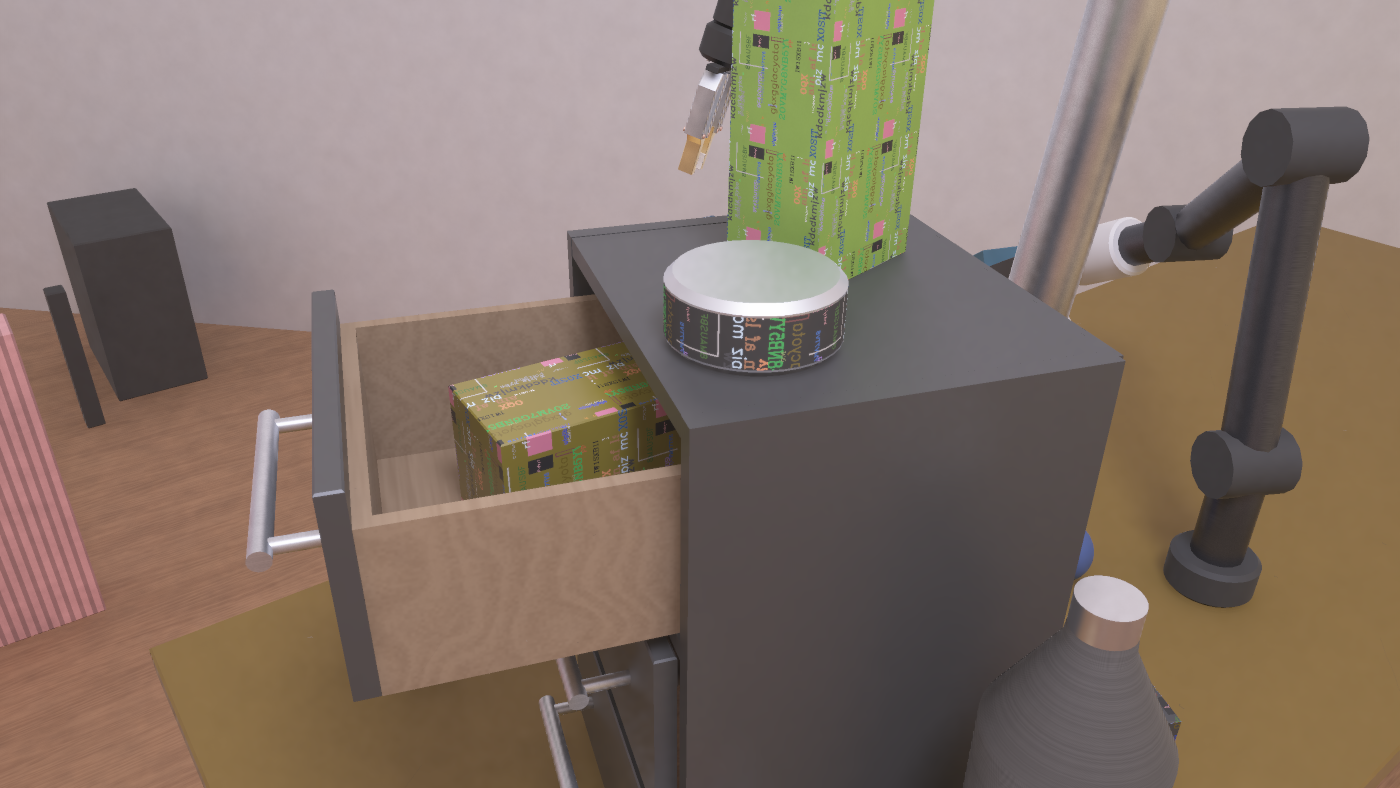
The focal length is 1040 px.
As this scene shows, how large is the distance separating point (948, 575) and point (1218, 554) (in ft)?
1.685

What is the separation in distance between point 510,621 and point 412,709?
38.7cm

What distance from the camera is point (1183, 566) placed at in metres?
0.910

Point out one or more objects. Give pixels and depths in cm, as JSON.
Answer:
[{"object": "can", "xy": [754, 307], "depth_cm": 44.2}]

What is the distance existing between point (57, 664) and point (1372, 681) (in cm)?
225.6

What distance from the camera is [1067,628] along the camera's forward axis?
44.8 centimetres

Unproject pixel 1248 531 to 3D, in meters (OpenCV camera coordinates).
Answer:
(0.468, 0.117, 0.886)

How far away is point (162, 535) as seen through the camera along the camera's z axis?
97.66 inches

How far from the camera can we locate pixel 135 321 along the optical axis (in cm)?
297.8

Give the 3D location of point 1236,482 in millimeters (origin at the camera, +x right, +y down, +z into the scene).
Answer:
(437, 72, 846)

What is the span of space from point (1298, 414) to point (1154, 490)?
0.282m

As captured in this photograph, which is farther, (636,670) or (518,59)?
(518,59)

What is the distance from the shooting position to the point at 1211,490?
2.864 feet

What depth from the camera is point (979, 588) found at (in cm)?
51.7

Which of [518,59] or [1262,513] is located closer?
[1262,513]

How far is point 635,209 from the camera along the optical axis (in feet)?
10.176

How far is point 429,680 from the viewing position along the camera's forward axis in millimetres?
460
